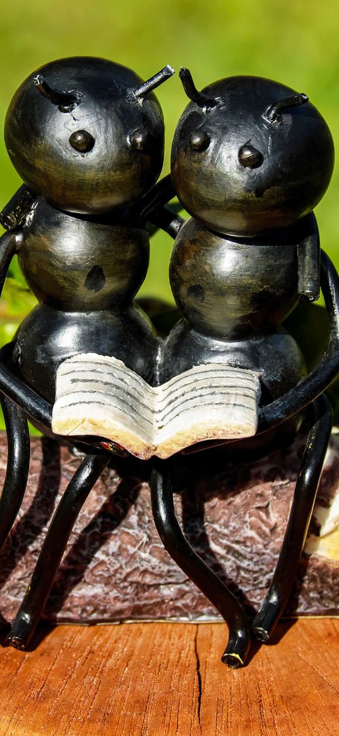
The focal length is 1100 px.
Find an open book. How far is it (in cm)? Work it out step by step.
Pixel: (156, 407)
Opposite edges: (55, 401), (257, 410)
Apparent span = sqrt((257 - 55)^2 + (410 - 401)^2) = 202 px
Real span: about 5.0 cm
Distance from the camera = focal length * real span / apparent span = 1100 * 5.0 / 202 = 27.2 cm
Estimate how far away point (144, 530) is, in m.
0.32
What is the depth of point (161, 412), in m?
0.28
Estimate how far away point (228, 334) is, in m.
0.29
